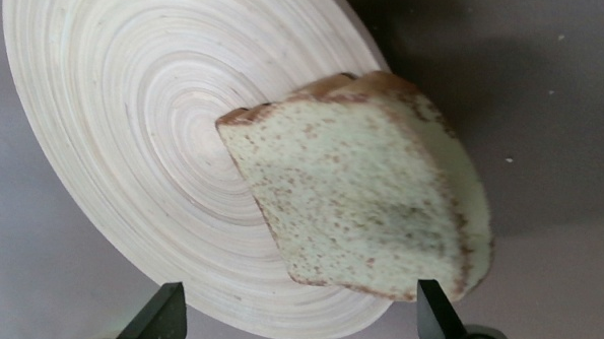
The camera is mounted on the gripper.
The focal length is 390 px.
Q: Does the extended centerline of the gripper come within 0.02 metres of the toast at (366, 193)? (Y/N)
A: N.
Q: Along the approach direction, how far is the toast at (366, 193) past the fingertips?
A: In the pointing direction, the distance still to close between the jaws and the toast at (366, 193) is 14 millimetres.
